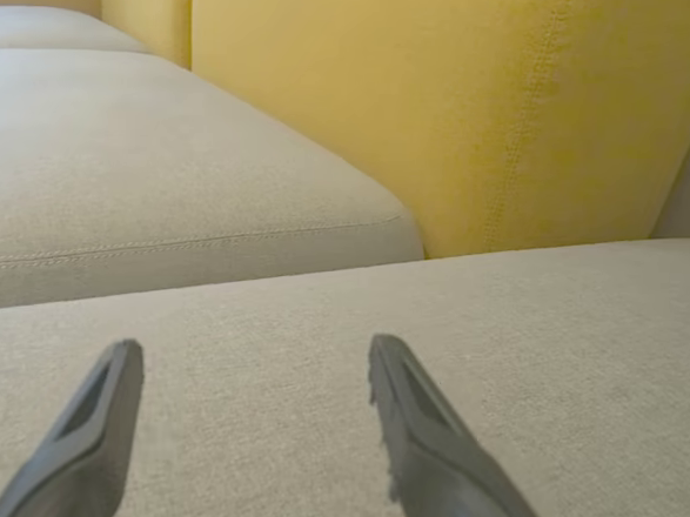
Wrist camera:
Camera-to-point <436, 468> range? 7.8 cm
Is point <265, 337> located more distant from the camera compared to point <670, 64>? Nope
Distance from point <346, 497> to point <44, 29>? 189.4 cm
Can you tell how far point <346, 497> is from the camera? 22.1 cm
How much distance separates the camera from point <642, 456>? 27.2 cm
